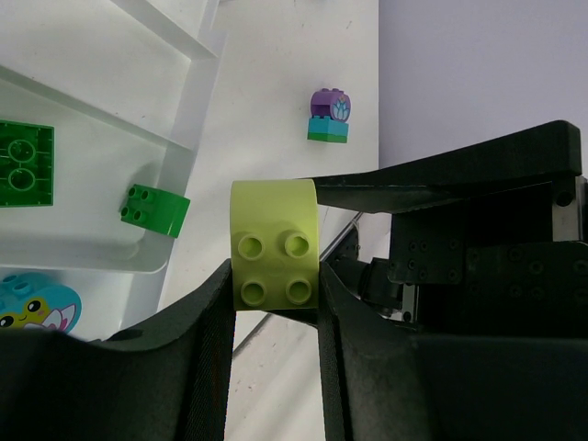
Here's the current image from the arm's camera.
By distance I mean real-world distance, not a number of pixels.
Distance from pixel (435, 50) to pixel (358, 157)? Tell me briefly. Straight-line distance, pixel (358, 157) to pixel (435, 50): 0.232 m.
Is pixel (367, 202) nearer the camera than pixel (492, 150), or is it the reverse? Answer in a sentence. Of the two, pixel (367, 202) and pixel (492, 150), the one nearest the camera is pixel (492, 150).
What distance separates pixel (84, 201) from the camera? Answer in a sentence. The camera depth at pixel (84, 201) is 0.257 m.
Which object has the greater depth, pixel (318, 125) or pixel (358, 157)? Answer in a sentence. Checking pixel (318, 125) against pixel (358, 157), the farther from the camera turns out to be pixel (358, 157).
In this image, which is closer: pixel (352, 333) or pixel (435, 50)? Answer in a sentence. Depth-wise, of pixel (352, 333) and pixel (435, 50), the nearer is pixel (352, 333).
